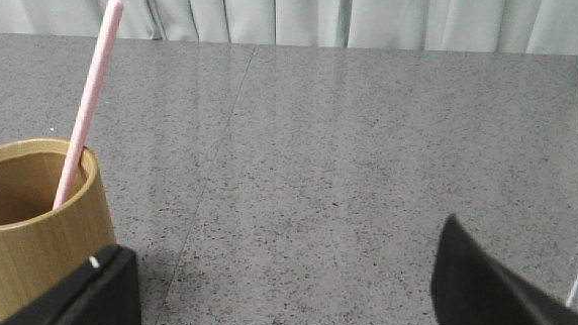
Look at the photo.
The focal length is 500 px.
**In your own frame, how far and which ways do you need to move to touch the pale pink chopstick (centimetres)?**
9.0 cm to the left / 4.1 cm up / 17.5 cm forward

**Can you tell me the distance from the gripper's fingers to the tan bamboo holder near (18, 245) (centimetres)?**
19.0 cm

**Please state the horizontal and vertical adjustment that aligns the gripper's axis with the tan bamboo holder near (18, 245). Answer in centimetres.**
13.2 cm to the left / 6.7 cm down

